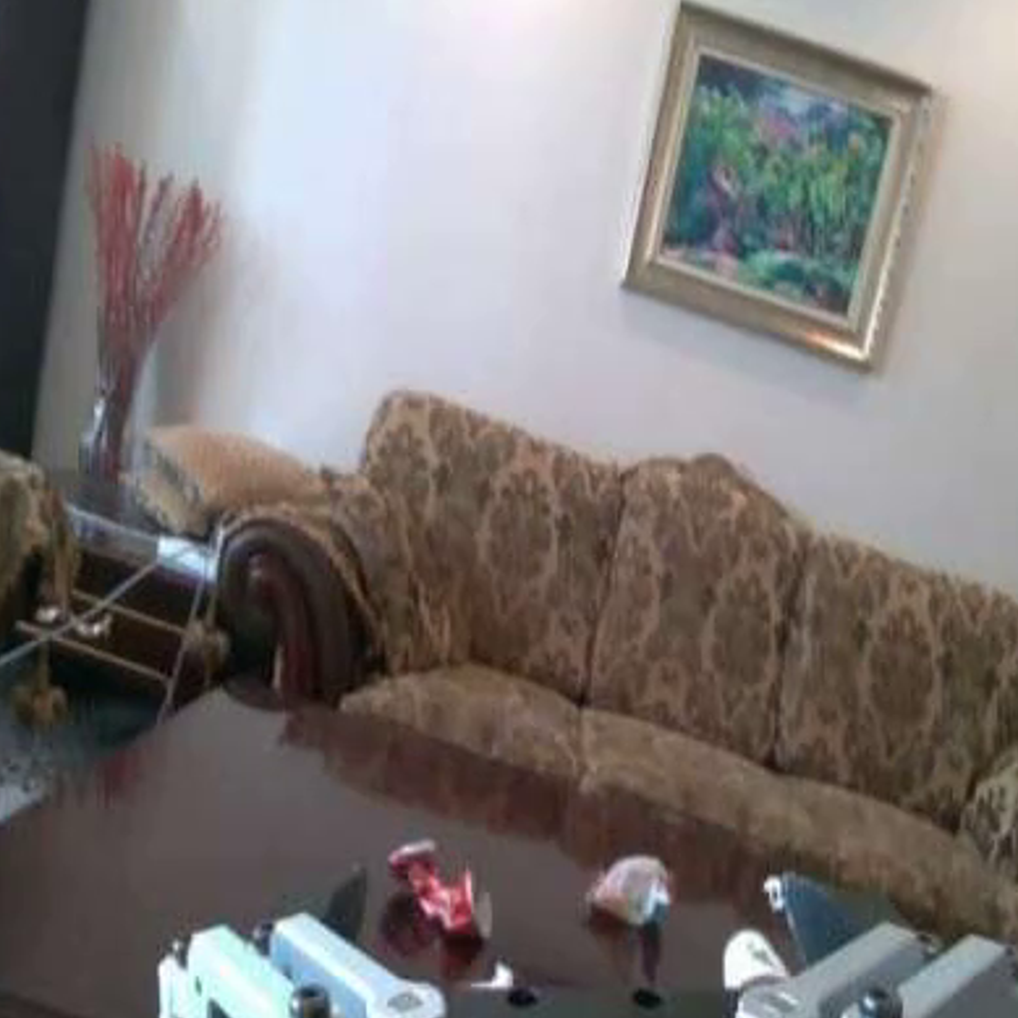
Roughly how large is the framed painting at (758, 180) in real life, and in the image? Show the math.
Real span ≈ 79.4 cm
Opposite edges: (653, 157), (909, 215)
Span in pixels = √((909 − 653)² + (215 − 157)²) = 262 px
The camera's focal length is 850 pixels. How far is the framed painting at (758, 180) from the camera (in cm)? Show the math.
Distance = focal length × real span / span in pixels = 850 × 79.4 / 262 = 257.6 cm
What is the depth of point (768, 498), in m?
2.546
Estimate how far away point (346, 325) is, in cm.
274.5
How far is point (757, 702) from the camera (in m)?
2.406
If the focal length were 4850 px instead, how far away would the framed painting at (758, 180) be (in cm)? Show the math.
Distance = focal length × real span / span in pixels = 4850 × 79.4 / 262 = 1469.8 cm
